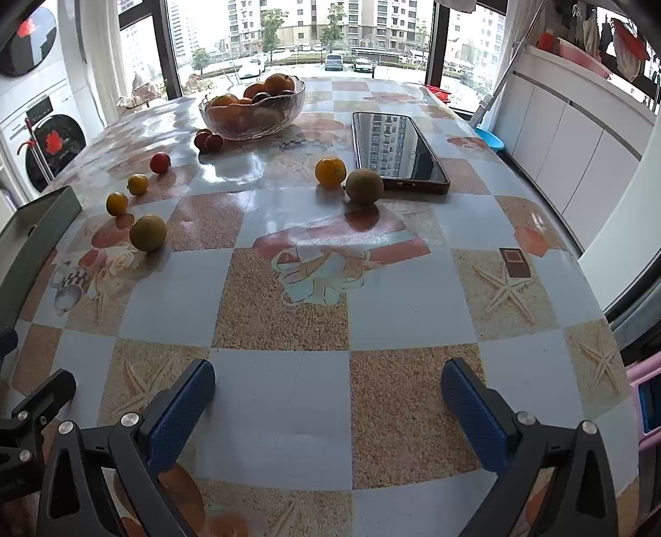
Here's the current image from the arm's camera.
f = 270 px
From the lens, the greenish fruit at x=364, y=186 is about 0.170 m away.
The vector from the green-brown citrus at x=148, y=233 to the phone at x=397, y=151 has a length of 0.213 m.
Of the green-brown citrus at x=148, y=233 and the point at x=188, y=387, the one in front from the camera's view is the point at x=188, y=387.
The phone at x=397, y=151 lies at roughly 0.225 m from the camera.
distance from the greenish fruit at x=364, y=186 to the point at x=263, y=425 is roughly 0.149 m
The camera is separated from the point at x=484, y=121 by 1.474 m.
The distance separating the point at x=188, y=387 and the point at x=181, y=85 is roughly 2.068 m.
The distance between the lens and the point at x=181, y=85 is 1.333 m.
